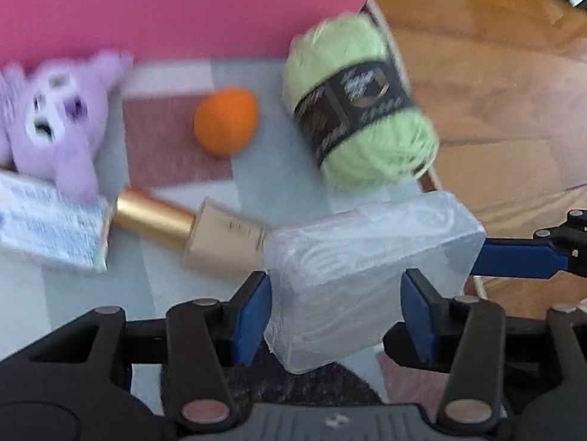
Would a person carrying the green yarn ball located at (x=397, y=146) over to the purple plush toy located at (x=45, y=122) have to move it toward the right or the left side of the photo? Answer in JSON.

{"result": "left"}

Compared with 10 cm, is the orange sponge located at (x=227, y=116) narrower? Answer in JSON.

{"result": true}

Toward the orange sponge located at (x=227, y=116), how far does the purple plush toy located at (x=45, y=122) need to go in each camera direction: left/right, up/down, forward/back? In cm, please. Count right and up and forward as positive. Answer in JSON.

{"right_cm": 9.5, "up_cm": 0.7, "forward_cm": 5.9}

